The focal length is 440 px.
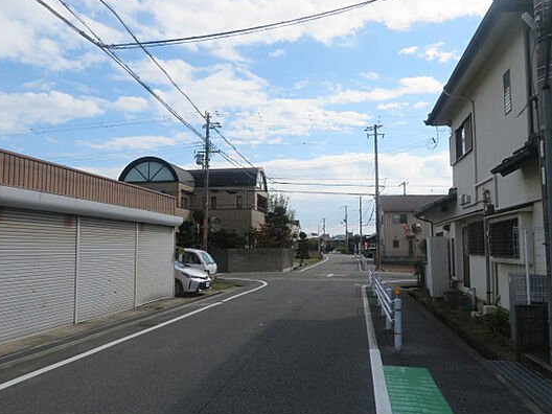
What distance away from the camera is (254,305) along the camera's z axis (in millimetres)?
13127

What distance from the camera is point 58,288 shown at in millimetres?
9442

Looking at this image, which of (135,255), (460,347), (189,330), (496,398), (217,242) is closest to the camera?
(496,398)

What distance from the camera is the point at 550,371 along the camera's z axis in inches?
208

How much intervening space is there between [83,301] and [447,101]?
37.9 ft

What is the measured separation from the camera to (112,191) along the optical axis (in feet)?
38.5

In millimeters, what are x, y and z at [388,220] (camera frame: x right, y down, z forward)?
(12870, 1506, 49787)

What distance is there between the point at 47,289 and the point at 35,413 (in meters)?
5.16

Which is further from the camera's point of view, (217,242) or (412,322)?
(217,242)

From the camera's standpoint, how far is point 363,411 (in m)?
4.44

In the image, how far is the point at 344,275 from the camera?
2814cm

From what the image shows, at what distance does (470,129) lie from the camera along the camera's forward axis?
39.2 feet

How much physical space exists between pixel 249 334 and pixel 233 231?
26.0m

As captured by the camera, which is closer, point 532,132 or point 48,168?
point 532,132

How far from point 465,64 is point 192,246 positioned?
27.0 metres

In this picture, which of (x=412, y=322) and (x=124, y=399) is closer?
(x=124, y=399)

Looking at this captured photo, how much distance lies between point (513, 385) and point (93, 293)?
9.16 metres

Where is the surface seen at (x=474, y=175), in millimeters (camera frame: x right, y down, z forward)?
(5291, -849, 11570)

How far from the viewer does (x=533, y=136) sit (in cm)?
701

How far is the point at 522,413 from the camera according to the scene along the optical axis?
14.3ft

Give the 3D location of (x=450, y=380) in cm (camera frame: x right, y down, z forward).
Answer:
(225, 224, 557)

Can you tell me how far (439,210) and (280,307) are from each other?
729cm

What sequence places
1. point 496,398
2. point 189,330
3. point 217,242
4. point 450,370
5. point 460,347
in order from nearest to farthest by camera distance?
point 496,398 → point 450,370 → point 460,347 → point 189,330 → point 217,242
